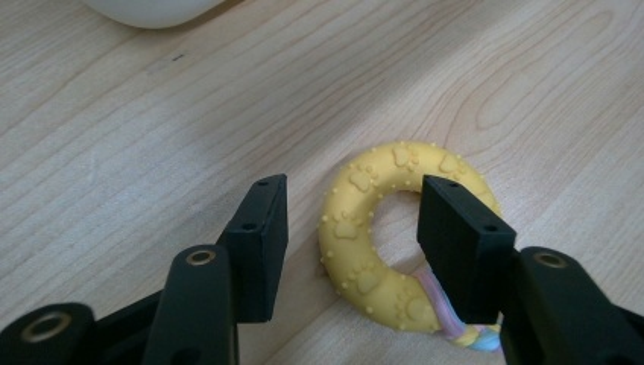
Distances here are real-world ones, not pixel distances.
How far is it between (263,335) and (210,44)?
12.2cm

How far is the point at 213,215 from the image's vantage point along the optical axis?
0.423 ft

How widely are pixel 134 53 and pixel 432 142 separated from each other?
134 millimetres

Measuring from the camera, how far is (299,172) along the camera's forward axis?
13.6 centimetres

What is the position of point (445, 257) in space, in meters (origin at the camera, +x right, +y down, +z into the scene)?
(0.031, 0.019, 0.083)

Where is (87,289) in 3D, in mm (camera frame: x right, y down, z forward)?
(-85, 39, 118)

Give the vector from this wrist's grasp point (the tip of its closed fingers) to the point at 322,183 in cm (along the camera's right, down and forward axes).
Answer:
(-0.9, -0.7, 2.3)

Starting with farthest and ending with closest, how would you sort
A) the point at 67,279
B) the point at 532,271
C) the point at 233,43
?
1. the point at 233,43
2. the point at 67,279
3. the point at 532,271

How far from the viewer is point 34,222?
121mm

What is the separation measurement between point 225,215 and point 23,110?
0.090 meters

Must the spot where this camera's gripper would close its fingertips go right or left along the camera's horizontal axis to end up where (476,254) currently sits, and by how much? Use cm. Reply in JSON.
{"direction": "right", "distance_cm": 2.3}

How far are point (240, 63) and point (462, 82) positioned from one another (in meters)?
0.102

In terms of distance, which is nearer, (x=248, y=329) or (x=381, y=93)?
(x=248, y=329)

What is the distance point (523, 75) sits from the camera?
0.159m

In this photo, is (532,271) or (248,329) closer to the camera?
(532,271)

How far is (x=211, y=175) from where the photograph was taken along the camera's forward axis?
132mm

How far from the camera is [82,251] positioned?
12.1cm

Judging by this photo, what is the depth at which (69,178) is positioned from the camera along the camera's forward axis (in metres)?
0.125

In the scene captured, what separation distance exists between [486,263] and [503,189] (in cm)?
9.0

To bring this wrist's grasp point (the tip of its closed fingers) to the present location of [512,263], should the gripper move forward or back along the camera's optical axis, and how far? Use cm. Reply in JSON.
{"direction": "back", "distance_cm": 4.5}

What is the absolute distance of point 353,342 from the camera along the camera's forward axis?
0.410 ft

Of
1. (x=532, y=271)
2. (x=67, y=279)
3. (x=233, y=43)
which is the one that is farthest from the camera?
(x=233, y=43)

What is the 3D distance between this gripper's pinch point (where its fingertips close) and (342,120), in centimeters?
4.5

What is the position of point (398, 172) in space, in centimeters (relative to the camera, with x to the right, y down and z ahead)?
(2.8, -0.4, 12.0)

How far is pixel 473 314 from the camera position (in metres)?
0.074
